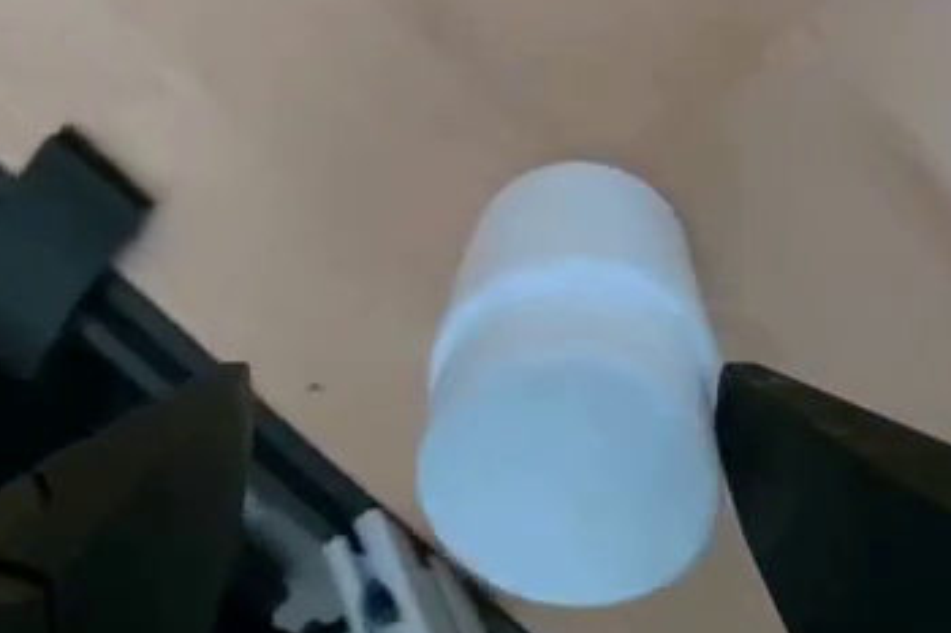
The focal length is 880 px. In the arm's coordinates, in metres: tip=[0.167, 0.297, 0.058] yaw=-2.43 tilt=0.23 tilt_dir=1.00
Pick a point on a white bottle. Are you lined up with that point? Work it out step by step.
White bottle: pixel (569, 392)
Spot straight below the gripper: (482, 395)
Gap right in the image ≈ 0.010 m
Gap up in the image ≈ 0.003 m
Image right, in the arm's axes = (cos(yaw), sin(yaw)) = (cos(-2.43), sin(-2.43)) = (-0.757, -0.653)
Image up, in the arm's axes = (-sin(yaw), cos(yaw)) = (0.653, -0.757)
Move = gap right × image right + gap up × image up = 0.010 × (-0.757, -0.653) + 0.003 × (0.653, -0.757) = (-0.006, -0.009) m
New position = tip + move = (0.167, 0.297) + (-0.006, -0.009) = (0.161, 0.288) m
Distance to move = √((-0.006)² + (-0.009)²) = 0.011 m
Lined up (within 0.02 m)? 0.011 < 0.02, so yes
